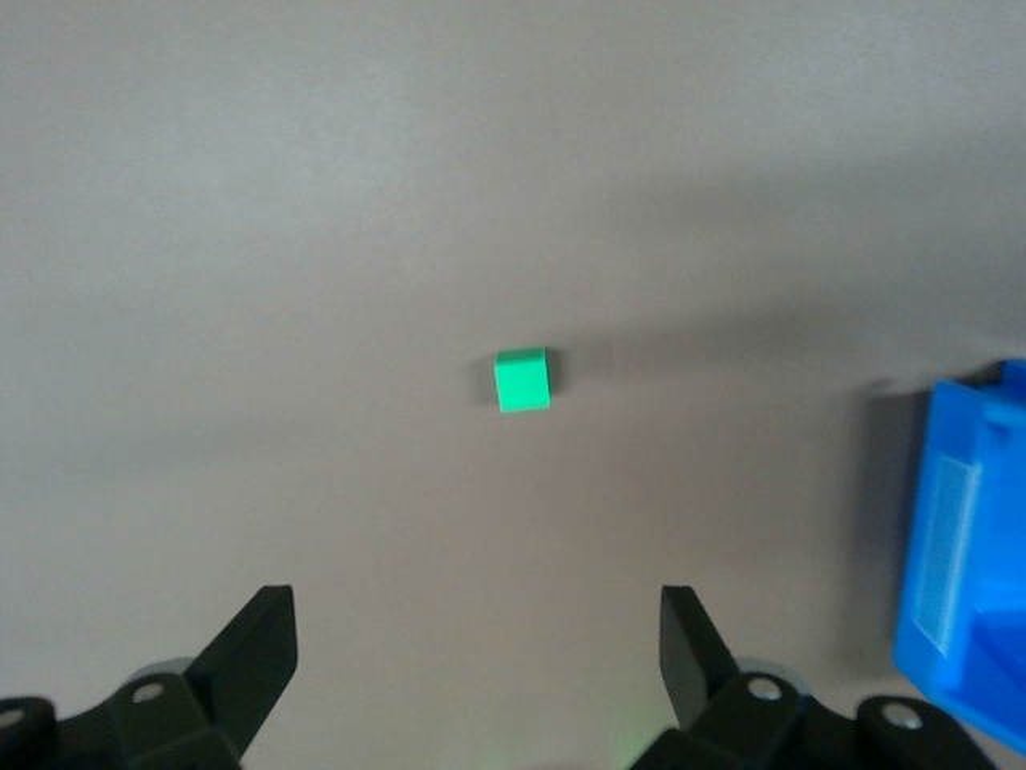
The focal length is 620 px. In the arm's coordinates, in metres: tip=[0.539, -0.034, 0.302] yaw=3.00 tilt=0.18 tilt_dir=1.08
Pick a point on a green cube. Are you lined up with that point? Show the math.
Green cube: at (521, 369)
Where the gripper would land: (525, 387)
Error right in the picture ≈ -0.003 m
Error up in the picture ≈ 0.012 m
Picture right, in the arm's axes = (cos(yaw), sin(yaw)) = (cos(3.00), sin(3.00)) = (-0.990, 0.141)
Picture up, in the arm's axes = (-sin(yaw), cos(yaw)) = (-0.141, -0.990)
Move = error right * picture right + error up * picture up = -0.003 * (-0.990, 0.141) + 0.012 * (-0.141, -0.990) = (0.001, -0.012) m
Target = tip + move = (0.539, -0.034) + (0.001, -0.012) = (0.540, -0.046) m
Length of the move = sqrt(0.001^2 + (-0.012)^2) = 0.012 m
Lined up (within 0.02 m)? 0.012 < 0.02, so yes
